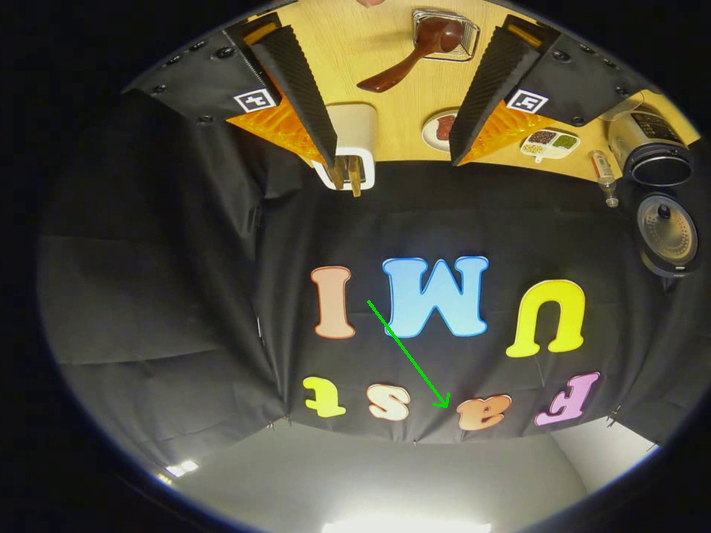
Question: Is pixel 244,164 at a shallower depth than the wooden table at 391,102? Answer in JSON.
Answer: {"value": false}

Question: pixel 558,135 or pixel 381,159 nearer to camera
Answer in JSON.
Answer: {"value": "pixel 558,135"}

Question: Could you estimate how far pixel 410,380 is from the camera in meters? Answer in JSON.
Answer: {"value_m": 0.820}

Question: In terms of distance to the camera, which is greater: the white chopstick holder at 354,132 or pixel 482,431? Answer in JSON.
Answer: {"value": "pixel 482,431"}

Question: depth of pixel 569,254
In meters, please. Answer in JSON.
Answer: {"value_m": 0.581}

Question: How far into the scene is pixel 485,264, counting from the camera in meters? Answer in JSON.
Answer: {"value_m": 0.712}

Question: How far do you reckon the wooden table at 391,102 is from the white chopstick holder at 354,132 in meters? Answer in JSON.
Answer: {"value_m": 0.134}

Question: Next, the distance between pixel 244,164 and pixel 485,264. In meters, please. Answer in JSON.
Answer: {"value_m": 0.969}

